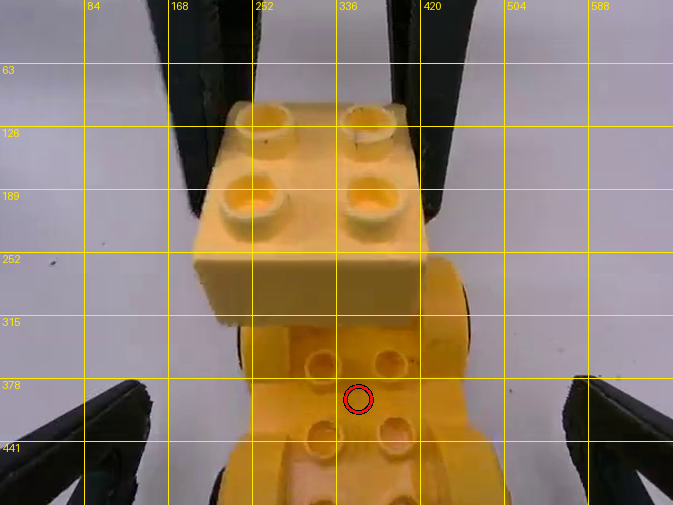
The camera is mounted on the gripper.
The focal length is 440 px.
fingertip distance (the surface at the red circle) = 7 millimetres
